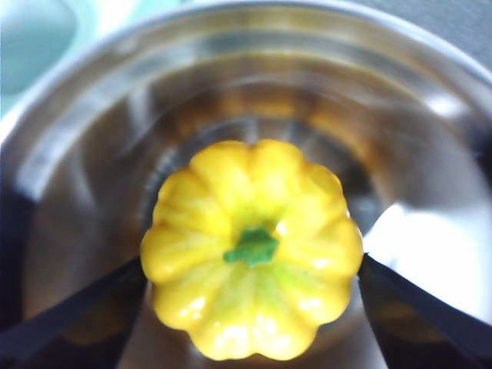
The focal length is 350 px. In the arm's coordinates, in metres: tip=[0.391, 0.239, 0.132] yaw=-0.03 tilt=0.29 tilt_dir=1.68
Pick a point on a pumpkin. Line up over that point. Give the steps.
Pumpkin: at (251, 247)
Spot straight below the gripper: (254, 266)
Offset right in the image ~ 0.000 m
Offset up in the image ~ 0.014 m
Image right, in the arm's axes = (cos(yaw), sin(yaw)) = (cos(-0.03), sin(-0.03)) = (1.000, -0.030)
Image up, in the arm's axes = (-sin(yaw), cos(yaw)) = (0.030, 1.000)
Move = offset right * image right + offset up * image up = 0.000 * (1.000, -0.030) + 0.014 * (0.030, 1.000) = (0.000, 0.014) m
Target = tip + move = (0.391, 0.239) + (0.000, 0.014) = (0.391, 0.253) m
Length of the move = sqrt(0.000**2 + 0.014**2) = 0.014 m
Lined up already (within 0.02 m)? 0.014 < 0.02, so yes
